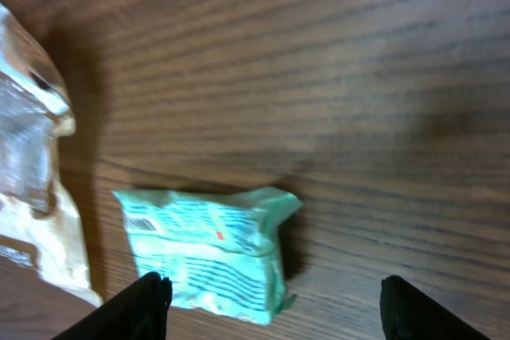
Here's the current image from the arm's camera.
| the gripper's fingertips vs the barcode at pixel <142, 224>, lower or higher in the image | lower |
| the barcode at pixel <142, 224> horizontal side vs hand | left |
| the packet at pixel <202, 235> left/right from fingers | left 4.1 cm |
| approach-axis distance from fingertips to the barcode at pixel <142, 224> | 8.1 cm |
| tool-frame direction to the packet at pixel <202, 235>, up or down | down |
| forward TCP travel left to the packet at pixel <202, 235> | 6.3 cm |
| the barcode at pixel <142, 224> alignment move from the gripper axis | left 8.1 cm; down 3.1 cm |
